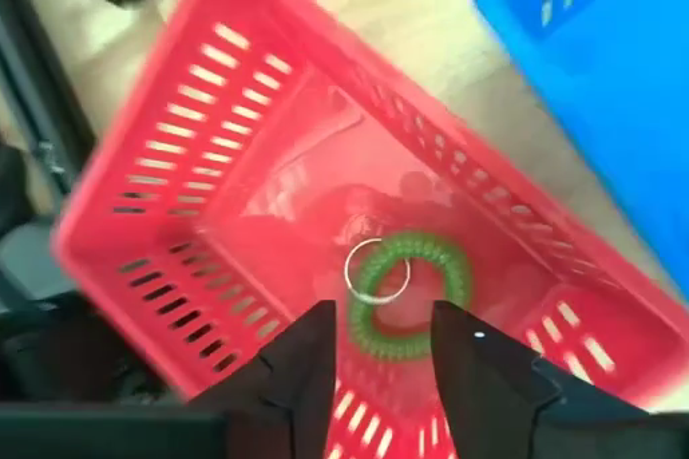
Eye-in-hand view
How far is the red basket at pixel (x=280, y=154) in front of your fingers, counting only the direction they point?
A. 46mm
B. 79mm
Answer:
B. 79mm
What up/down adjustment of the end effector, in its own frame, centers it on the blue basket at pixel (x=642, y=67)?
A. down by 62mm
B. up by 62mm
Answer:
B. up by 62mm
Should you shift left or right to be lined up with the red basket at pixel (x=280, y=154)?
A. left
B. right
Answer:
A. left
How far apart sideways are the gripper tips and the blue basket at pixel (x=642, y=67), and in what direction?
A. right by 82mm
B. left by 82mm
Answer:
A. right by 82mm
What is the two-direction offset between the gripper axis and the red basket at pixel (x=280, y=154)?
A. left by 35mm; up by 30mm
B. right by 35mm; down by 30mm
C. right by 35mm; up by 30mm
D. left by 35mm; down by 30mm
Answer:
A. left by 35mm; up by 30mm
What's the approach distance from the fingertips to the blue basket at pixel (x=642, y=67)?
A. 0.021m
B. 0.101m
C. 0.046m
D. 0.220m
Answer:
C. 0.046m
